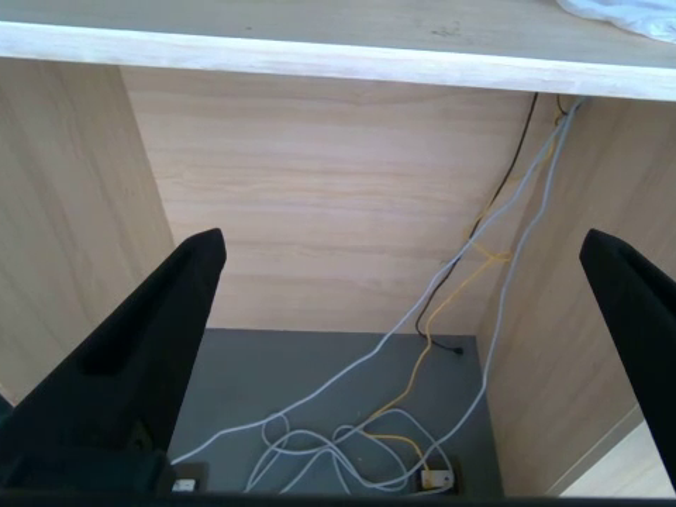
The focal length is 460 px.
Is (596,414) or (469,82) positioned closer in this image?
(469,82)

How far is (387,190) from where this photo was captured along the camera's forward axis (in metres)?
0.88

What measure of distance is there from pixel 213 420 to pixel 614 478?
0.79m

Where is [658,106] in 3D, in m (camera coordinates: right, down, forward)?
(0.381, -0.175, 0.537)

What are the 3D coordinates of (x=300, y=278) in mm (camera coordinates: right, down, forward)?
(-79, 58, 1061)

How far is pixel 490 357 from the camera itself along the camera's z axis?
1.05m

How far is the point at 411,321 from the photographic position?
1148 millimetres

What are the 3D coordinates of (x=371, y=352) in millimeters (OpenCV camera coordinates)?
(84, 246, 1148)

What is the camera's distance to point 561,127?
2.369 ft

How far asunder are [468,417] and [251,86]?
0.82 metres

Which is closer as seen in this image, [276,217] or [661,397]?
[661,397]

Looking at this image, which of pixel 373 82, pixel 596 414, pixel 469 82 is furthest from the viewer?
pixel 373 82

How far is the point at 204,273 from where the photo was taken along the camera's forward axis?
120 mm

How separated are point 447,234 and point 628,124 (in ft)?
1.34

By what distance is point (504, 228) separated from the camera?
3.001 ft

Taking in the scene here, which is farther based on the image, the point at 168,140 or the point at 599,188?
the point at 168,140

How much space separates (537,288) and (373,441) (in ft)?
1.60

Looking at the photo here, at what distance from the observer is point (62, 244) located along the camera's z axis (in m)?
0.63

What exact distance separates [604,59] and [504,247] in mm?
724

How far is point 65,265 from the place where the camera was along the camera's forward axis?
0.64 m

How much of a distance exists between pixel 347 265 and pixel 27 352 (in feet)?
1.93

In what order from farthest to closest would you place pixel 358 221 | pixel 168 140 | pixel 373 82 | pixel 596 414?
pixel 358 221
pixel 168 140
pixel 373 82
pixel 596 414

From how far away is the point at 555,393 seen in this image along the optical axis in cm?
74.8
